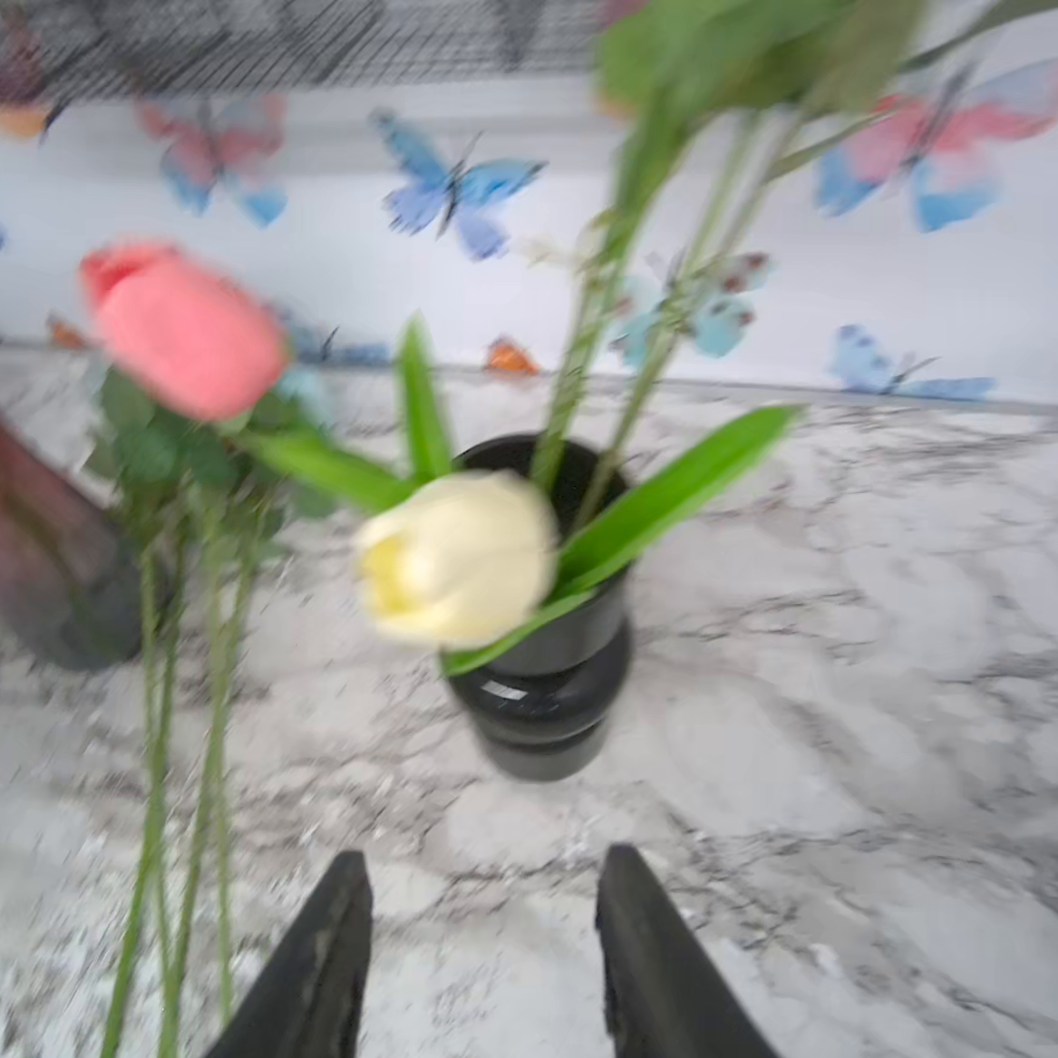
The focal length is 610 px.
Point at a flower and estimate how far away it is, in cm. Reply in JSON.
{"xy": [194, 337], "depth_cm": 14.1}
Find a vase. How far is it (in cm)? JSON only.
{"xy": [24, 534], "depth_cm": 35.4}
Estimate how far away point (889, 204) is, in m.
0.437
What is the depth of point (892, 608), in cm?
40.4
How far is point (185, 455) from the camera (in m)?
0.403
